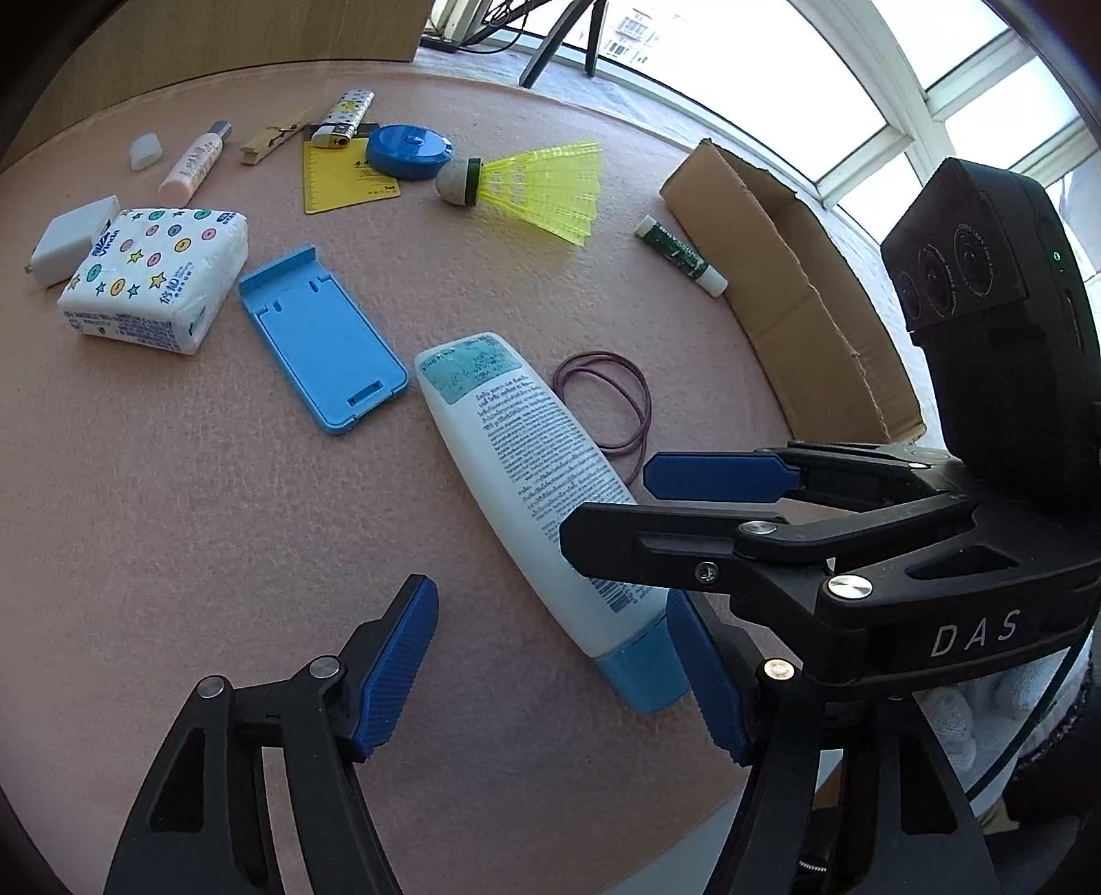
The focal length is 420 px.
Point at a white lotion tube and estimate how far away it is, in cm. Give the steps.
Position in the image: (530, 482)
Endpoints: (508, 553), (621, 479)
Apparent size = √((621 − 508)² + (553 − 479)²) = 135 px
True size ≈ 4.4 cm
Distance from the camera = focal length × true size / apparent size = 420 × 4.4 / 135 = 13.7 cm
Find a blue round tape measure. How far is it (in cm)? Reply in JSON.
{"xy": [409, 150], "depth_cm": 16.7}
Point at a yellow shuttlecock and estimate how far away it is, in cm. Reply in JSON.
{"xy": [530, 185], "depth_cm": 16.9}
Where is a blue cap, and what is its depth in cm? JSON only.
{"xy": [643, 677], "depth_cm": 12.0}
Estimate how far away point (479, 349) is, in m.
0.14
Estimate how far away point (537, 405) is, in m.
0.14
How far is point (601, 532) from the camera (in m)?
0.10
